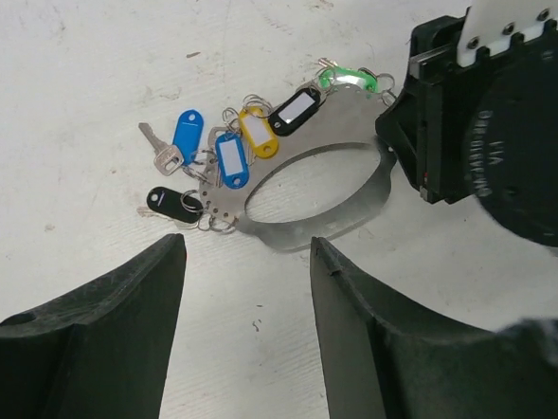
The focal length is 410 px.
Query: Would you be wrong to say the black-tagged key seen at 163,200 is in neither the centre nor the left of the picture? Answer in JSON.
Result: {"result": "yes"}
Query: Which side of the gripper, from the camera's view, would an incorrect description put the bare silver key seen at 169,160 on, left or right? Answer in JSON.
Result: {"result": "right"}
